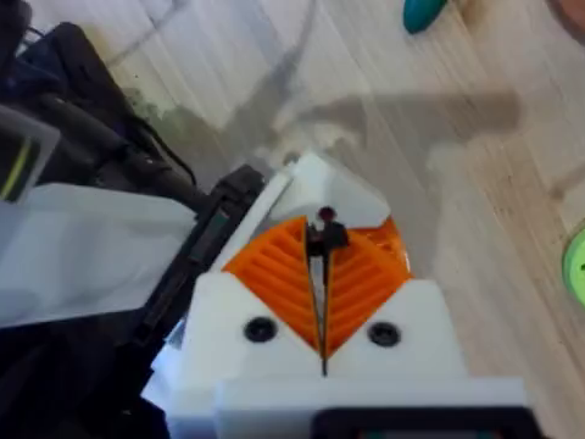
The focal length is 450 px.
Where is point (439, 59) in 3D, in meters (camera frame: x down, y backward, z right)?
(-0.133, -0.361, 0.121)

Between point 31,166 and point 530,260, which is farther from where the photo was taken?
point 530,260

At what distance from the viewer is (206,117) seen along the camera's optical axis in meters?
0.405

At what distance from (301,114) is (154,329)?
0.227 m

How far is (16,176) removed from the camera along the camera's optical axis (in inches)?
4.84

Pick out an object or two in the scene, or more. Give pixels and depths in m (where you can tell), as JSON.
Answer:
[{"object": "small dark screw", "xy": [326, 222]}, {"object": "wooden tabletop", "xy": [503, 207], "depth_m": 0.381}]

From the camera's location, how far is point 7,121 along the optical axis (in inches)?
4.77

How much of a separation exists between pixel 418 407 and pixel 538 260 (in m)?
0.345

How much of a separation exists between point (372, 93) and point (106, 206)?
0.262 meters

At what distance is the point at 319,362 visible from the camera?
4.91 inches

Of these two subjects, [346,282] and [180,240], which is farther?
[180,240]

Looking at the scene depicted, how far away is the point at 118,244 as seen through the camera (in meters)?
0.192

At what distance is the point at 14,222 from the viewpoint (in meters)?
0.147

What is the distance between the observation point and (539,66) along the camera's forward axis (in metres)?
0.350

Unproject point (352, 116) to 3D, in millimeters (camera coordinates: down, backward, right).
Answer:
(-90, -384, 52)

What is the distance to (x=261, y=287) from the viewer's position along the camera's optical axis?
0.541 feet

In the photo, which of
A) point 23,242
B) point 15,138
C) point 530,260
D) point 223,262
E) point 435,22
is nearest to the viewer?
point 15,138

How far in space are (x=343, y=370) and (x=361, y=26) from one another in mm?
318
